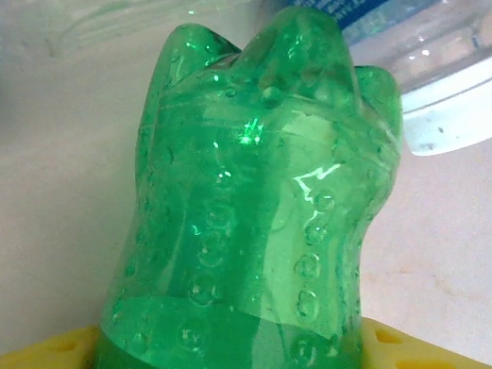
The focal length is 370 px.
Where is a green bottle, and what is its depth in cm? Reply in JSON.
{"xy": [269, 142], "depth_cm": 6.3}
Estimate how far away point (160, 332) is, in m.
0.062
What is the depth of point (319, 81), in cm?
6.4
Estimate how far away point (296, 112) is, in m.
0.062
